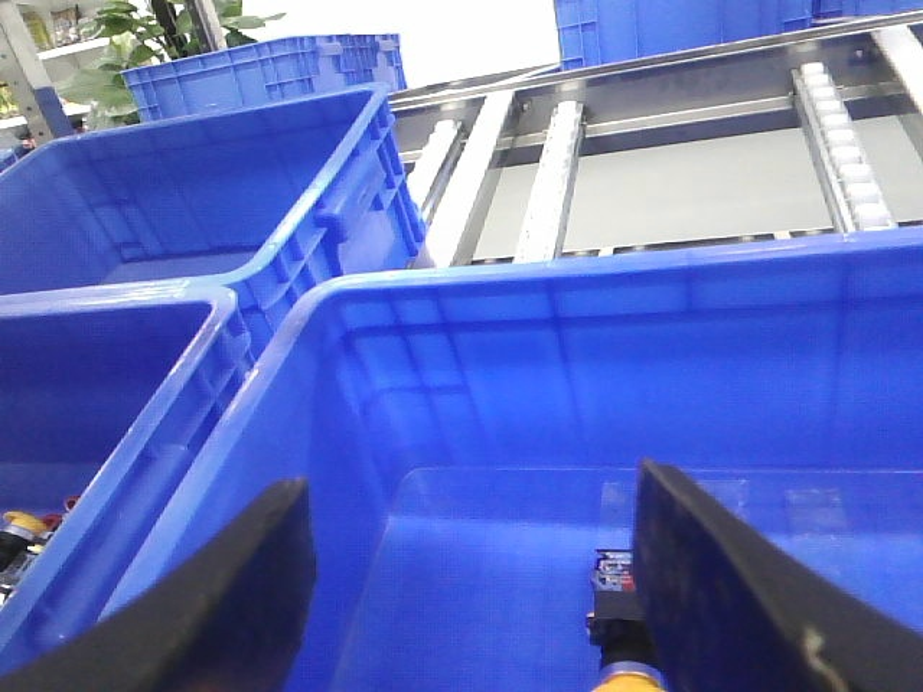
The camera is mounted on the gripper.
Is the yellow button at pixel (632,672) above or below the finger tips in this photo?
Below
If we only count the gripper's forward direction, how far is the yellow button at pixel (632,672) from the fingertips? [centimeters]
About 16.3 cm
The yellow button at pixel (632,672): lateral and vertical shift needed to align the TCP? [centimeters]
7.9 cm to the right and 20.0 cm down
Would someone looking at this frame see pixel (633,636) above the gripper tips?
No
